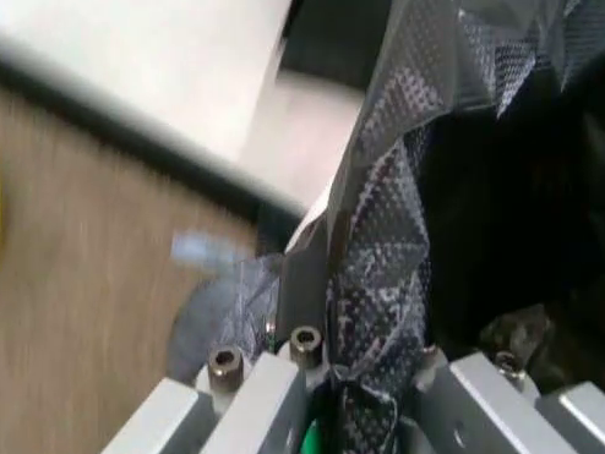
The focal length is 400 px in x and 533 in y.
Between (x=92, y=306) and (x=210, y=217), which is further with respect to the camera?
(x=210, y=217)

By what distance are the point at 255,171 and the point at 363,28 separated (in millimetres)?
197

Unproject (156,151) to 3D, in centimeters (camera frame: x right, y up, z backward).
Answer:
(-17.0, 6.6, -46.2)

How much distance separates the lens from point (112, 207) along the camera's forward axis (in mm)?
432

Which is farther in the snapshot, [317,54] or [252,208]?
[252,208]

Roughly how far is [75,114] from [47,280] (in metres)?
0.15

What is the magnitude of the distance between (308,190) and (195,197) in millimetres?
140

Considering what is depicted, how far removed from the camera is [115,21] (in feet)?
1.21

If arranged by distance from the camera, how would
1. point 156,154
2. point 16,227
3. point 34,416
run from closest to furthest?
1. point 34,416
2. point 16,227
3. point 156,154

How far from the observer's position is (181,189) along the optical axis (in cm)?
48.9

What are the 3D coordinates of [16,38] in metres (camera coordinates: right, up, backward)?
(-0.275, 0.136, -0.383)

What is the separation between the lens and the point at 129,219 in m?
0.44

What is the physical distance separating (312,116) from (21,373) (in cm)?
32.1

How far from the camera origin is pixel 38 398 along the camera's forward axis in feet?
1.07

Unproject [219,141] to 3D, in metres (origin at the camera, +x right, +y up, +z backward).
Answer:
(-0.093, 0.072, -0.452)

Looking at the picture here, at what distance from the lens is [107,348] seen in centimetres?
37.2

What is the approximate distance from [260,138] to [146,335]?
0.20 m

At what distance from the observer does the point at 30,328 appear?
343mm

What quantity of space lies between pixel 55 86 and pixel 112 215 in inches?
4.49

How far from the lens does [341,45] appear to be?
13.16 inches

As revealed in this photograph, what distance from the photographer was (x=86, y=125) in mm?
441

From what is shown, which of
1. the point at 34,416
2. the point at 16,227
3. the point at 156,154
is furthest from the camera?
the point at 156,154

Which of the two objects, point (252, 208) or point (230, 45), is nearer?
point (230, 45)
